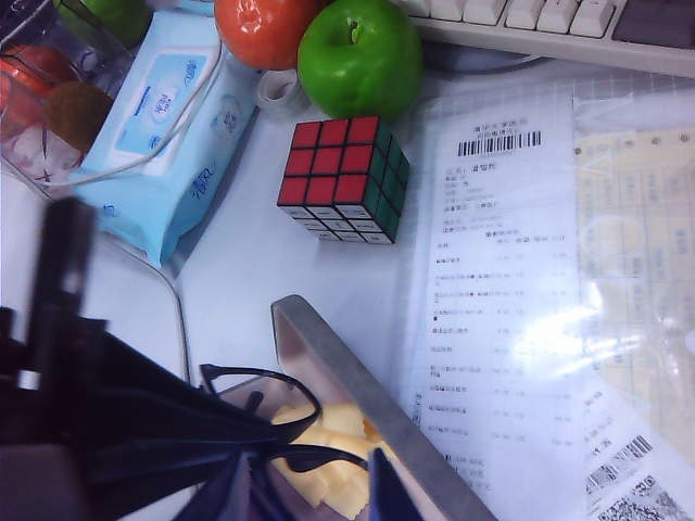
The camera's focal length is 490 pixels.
Taken left-right from the claw, the keyboard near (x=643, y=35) is located 0.156 meters to the right.
From the hand camera's perspective, the keyboard is offset from the gripper centerline by 0.046 meters up.
The fingertips would draw level with the keyboard after a forward move of 0.222 meters.
